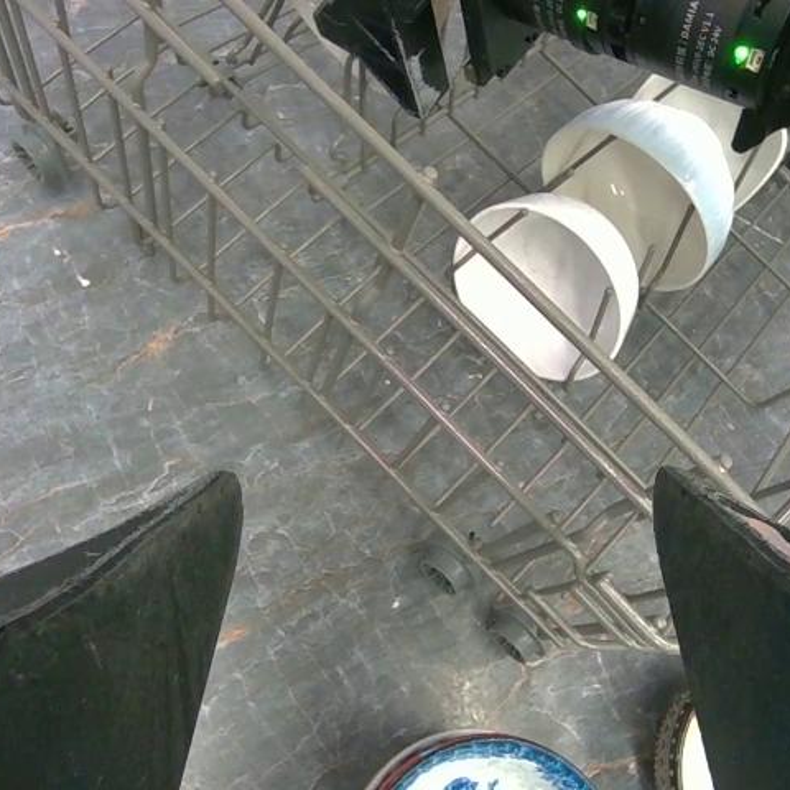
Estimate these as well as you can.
[request] The plain white bowl at (654, 176) — how far ahead of the fingertips along the approach axis? Report lengths in centimetres. Round it.
[reply] around 27 cm
[request] side-to-side offset of the plain white bowl at (654, 176) from fingertips
Report lengths in centimetres. Round it.
[reply] 12 cm to the right
